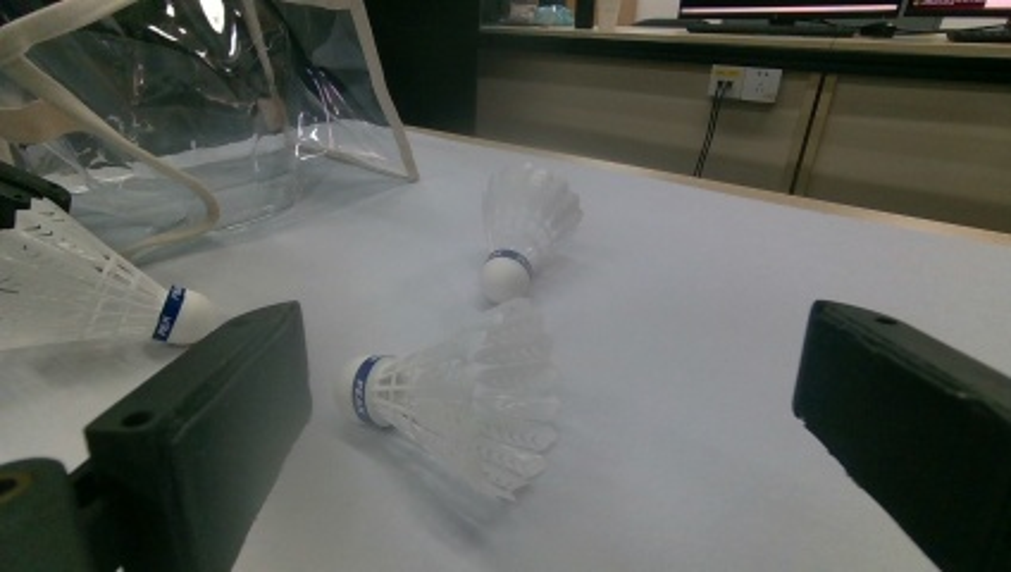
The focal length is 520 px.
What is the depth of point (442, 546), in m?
0.15
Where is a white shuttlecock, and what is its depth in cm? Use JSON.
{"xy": [532, 203], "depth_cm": 28.9}
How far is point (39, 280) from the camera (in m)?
0.21
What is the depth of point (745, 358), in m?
0.24
